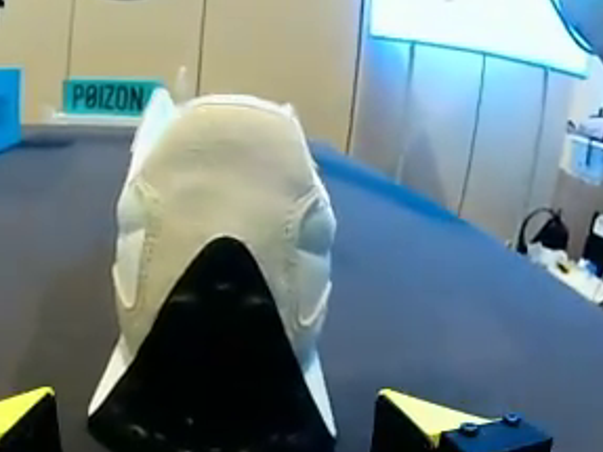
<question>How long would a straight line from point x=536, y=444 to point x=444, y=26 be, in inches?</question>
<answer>80.7</answer>
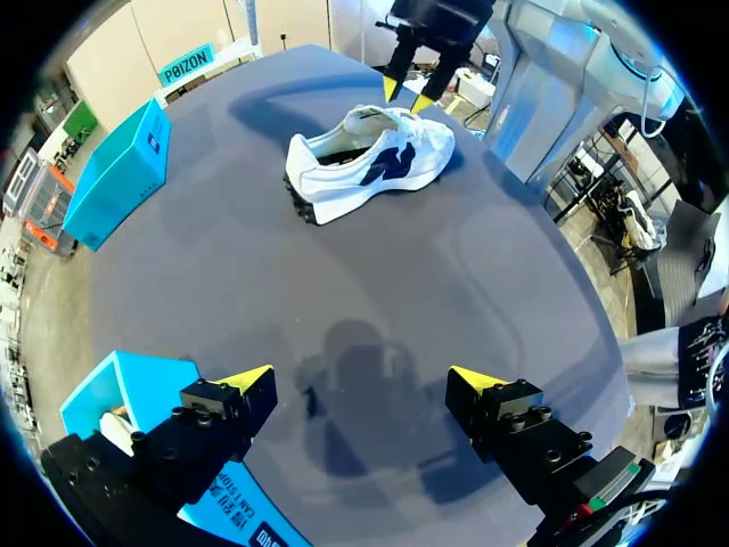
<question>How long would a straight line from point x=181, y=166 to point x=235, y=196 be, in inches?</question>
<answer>9.1</answer>
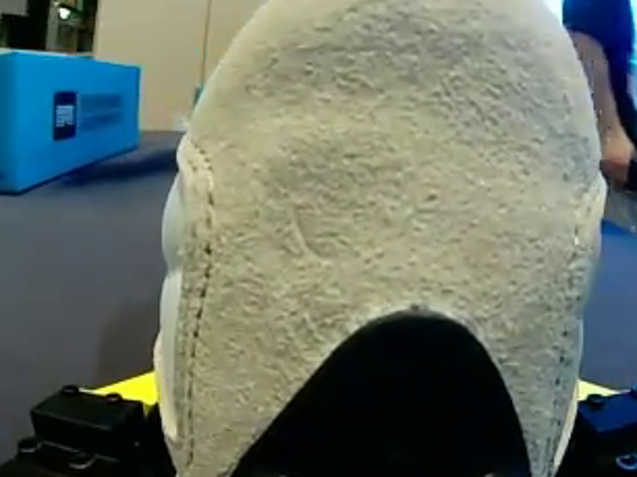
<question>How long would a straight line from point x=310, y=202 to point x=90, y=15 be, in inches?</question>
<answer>220.8</answer>
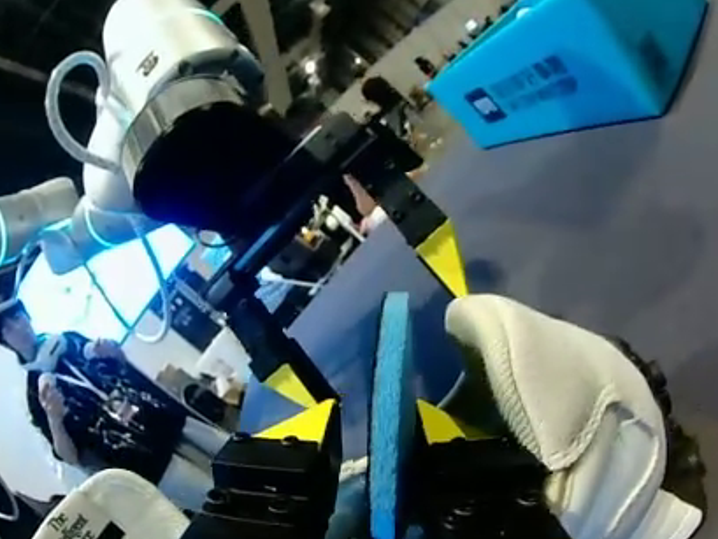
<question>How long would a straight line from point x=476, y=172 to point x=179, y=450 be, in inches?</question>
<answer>54.4</answer>
